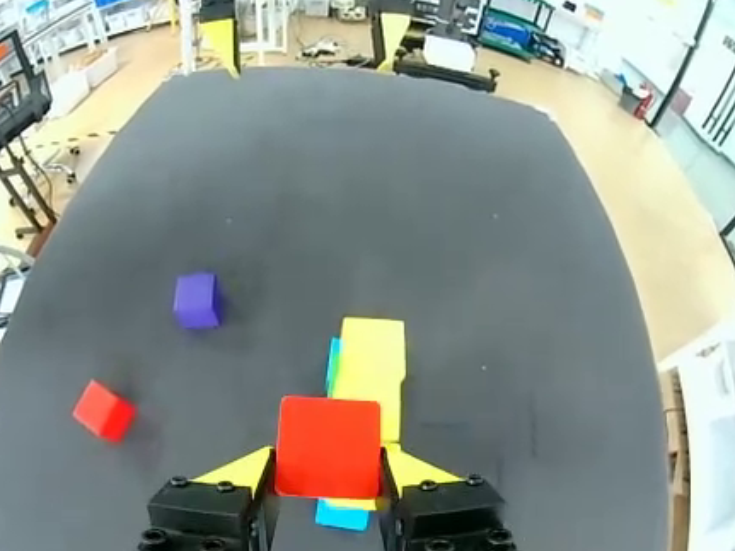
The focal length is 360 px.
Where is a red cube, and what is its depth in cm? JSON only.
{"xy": [331, 447], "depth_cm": 9.7}
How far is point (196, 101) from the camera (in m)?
0.43
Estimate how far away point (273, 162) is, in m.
0.36
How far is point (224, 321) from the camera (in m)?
0.27
